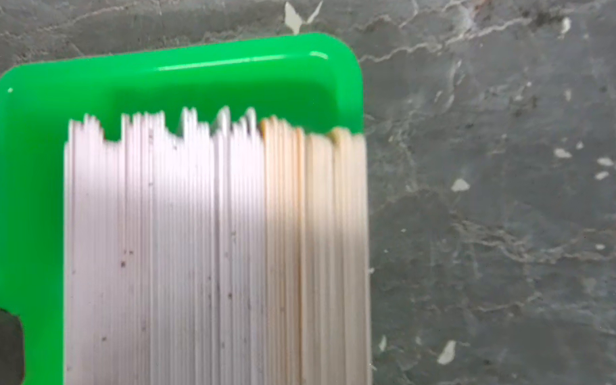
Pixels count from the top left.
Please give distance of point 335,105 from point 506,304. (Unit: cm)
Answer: 7.7
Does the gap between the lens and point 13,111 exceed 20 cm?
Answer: no
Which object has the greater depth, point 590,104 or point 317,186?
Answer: point 590,104
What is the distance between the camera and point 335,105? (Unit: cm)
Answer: 10.7
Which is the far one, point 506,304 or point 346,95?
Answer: point 506,304
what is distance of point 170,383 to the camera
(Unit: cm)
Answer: 8.9
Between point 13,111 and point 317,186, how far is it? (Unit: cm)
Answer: 8.3
